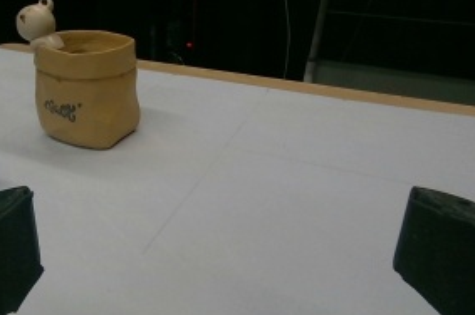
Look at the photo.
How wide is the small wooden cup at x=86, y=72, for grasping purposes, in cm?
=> 7.7
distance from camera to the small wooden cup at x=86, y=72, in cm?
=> 25.7
